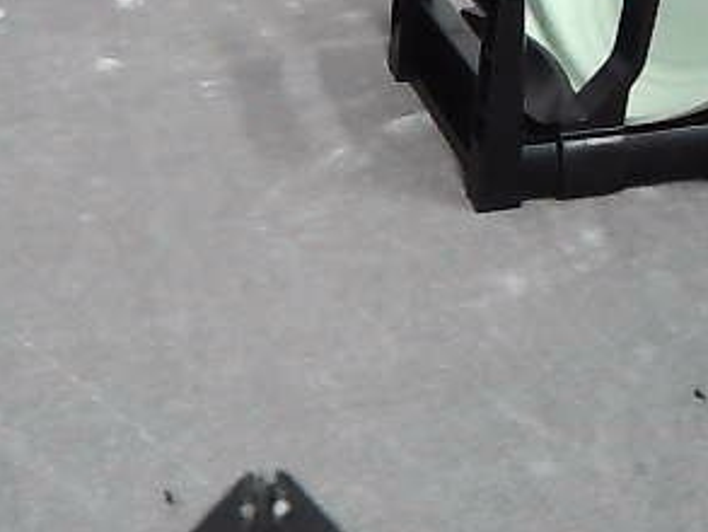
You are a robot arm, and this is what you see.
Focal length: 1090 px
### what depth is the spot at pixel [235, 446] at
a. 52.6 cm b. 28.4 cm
b. 28.4 cm

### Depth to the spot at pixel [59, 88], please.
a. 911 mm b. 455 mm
b. 455 mm

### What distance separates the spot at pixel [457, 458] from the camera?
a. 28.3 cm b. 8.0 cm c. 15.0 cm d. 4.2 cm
a. 28.3 cm

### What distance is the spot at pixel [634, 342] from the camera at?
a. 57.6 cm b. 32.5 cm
b. 32.5 cm

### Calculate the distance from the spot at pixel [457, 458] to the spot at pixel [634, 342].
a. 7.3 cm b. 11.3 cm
a. 7.3 cm

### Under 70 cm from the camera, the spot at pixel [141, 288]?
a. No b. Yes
b. Yes

